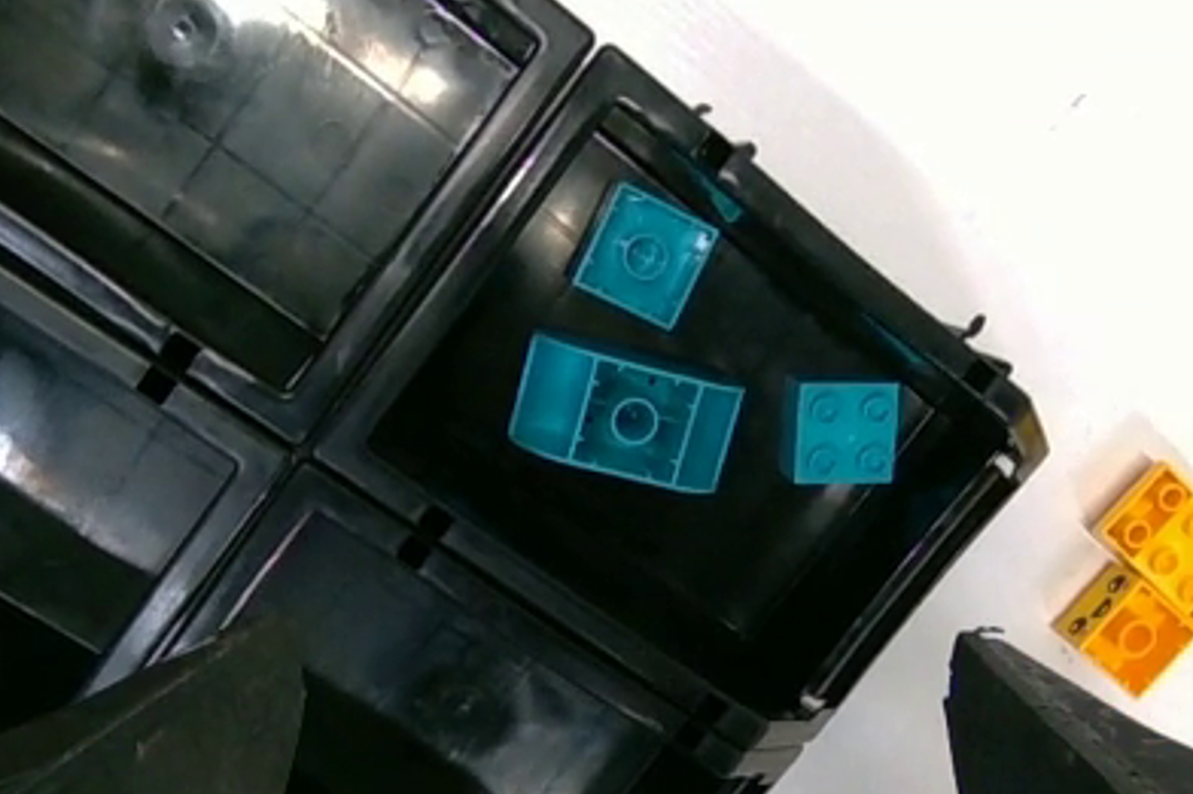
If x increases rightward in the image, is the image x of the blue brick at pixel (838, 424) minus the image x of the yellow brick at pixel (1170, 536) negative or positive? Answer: negative
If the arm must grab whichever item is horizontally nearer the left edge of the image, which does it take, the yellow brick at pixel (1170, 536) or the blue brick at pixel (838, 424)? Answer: the blue brick
